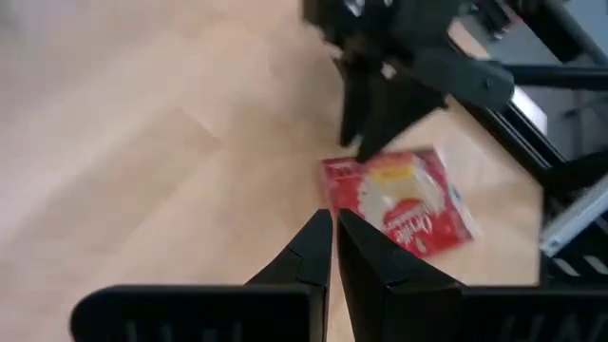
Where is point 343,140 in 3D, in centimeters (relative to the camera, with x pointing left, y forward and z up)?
(-3.4, 28.3, 3.1)

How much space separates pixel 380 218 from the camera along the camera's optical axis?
0.280 m

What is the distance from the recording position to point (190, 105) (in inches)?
9.36

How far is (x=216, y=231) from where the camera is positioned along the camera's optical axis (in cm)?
21.3

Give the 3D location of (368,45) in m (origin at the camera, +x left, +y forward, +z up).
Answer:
(-0.045, 0.223, 0.094)

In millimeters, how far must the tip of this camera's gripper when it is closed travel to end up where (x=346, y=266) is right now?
22

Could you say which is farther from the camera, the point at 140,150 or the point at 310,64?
the point at 310,64

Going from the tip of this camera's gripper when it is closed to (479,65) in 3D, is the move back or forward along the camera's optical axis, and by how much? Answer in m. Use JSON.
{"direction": "forward", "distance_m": 0.052}

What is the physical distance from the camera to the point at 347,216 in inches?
3.91

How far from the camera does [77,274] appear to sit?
169 millimetres

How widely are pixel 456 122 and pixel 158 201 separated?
0.367 meters

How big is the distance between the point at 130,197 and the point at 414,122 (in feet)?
0.676

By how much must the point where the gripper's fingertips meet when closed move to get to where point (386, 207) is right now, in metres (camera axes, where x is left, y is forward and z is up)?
(-0.065, 0.179, -0.012)

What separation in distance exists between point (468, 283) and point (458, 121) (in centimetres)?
20.9

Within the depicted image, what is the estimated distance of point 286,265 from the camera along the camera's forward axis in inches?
2.62

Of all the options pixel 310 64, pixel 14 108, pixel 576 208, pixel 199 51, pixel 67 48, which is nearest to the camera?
pixel 14 108

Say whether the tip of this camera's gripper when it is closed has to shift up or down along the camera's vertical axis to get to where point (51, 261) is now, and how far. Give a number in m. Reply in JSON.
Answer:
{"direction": "down", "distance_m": 0.029}

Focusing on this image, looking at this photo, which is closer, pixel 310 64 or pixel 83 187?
pixel 83 187

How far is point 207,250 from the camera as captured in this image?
0.673 ft

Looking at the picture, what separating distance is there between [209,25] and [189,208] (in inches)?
6.70

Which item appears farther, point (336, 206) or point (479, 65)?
point (336, 206)

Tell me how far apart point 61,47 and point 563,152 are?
605 mm

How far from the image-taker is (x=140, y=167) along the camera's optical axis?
0.204 meters

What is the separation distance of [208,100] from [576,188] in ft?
1.595

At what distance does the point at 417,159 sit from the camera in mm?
331

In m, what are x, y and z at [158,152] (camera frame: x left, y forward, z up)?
(0.103, 0.214, 0.015)

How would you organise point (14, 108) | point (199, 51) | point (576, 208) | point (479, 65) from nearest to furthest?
point (479, 65) → point (14, 108) → point (199, 51) → point (576, 208)
